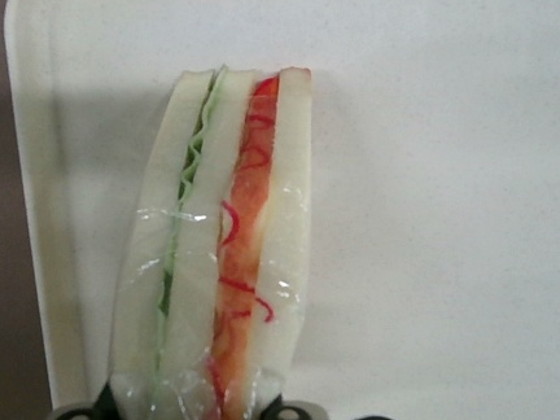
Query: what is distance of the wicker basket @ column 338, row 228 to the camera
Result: There isn't a wicker basket in this view.
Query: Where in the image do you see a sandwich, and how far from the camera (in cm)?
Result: column 215, row 266, 13.1 cm
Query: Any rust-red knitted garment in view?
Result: No.
